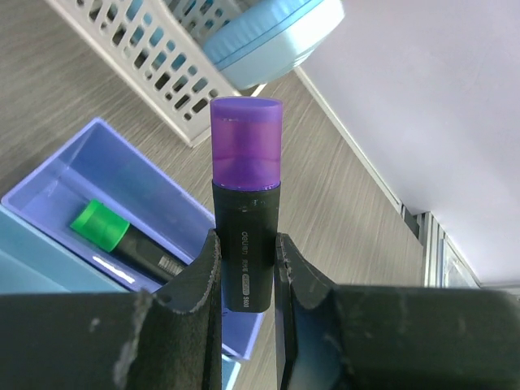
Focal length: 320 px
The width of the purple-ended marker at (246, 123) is 1 in.
